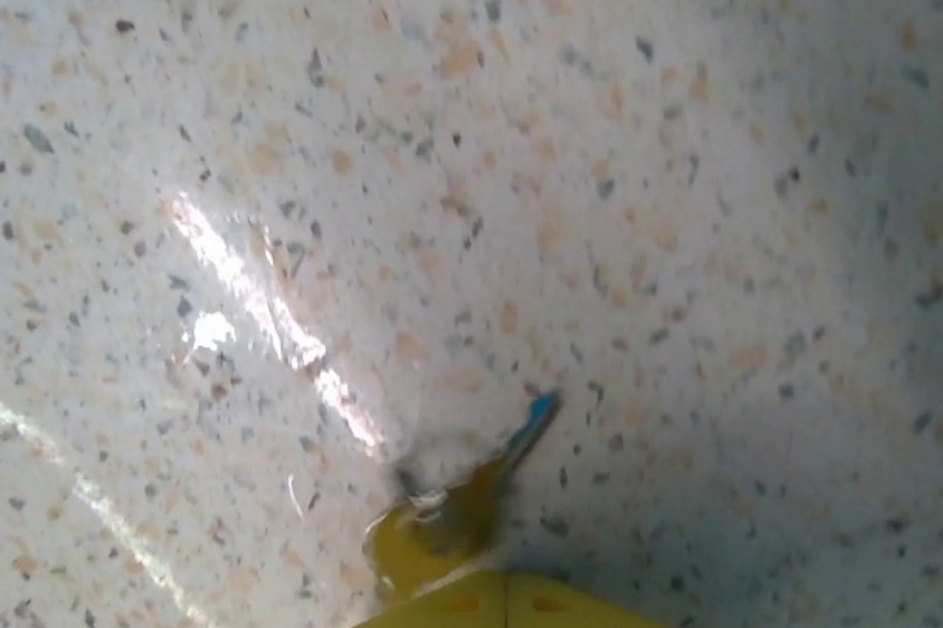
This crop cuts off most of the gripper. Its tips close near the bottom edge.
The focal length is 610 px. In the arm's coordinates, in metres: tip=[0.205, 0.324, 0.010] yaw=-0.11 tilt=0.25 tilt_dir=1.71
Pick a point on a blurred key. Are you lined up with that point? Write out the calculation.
Blurred key: pixel (476, 489)
Spot straight below the gripper: (507, 600)
Error right in the picture ≈ -0.004 m
Error up in the picture ≈ 0.019 m
Picture right, in the arm's axes = (cos(yaw), sin(yaw)) = (cos(-0.11), sin(-0.11)) = (0.994, -0.110)
Picture up, in the arm's axes = (-sin(yaw), cos(yaw)) = (0.110, 0.994)
Move = error right * picture right + error up * picture up = -0.004 * (0.994, -0.110) + 0.019 * (0.110, 0.994) = (-0.002, 0.019) m
Target = tip + move = (0.205, 0.324) + (-0.002, 0.019) = (0.203, 0.343) m
Length of the move = sqrt((-0.002)^2 + 0.019^2) = 0.019 m
Lined up (within 0.02 m)? 0.019 < 0.02, so yes
